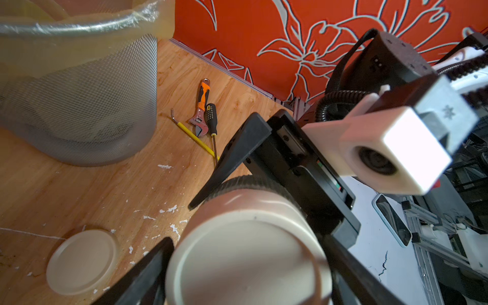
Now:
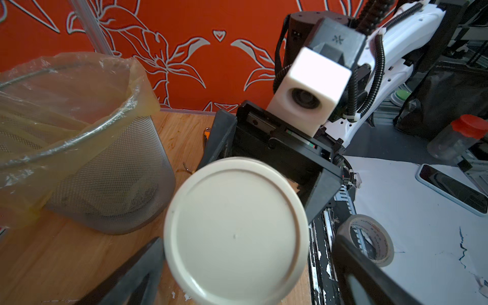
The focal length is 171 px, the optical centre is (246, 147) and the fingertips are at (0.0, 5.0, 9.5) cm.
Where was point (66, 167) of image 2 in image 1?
[28, 64]
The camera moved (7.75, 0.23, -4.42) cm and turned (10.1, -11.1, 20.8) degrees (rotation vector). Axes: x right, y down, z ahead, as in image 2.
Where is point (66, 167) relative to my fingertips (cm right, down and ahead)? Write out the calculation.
Match in image 1: (28, 64)
Lens distortion: small
Without the rotation = (28, 64) rotated by (-10.1, 11.1, -20.8) degrees = (96, 168)
Disparity in x = 96 - 66 = 30 px
Pixels from centre = 96 - 246 = -150 px
Depth = (focal length * move right - pixels from centre * move ahead) / disparity = (171 * 7.75 - (-150) * (-4.42)) / 30 = (1325.25 - 663) / 30 = 662.25 / 30 = 22.1 cm
Right of the camera ~ -23.3 cm
Down from the camera ~ 2.4 cm
Offset = (right, down, depth) - fingertips = (-23.3, 2.4, 22.1) - (0.0, 5.0, 9.5) = (-23.3, -2.6, 12.6) cm
Would the fingertips close on that exact spot? no
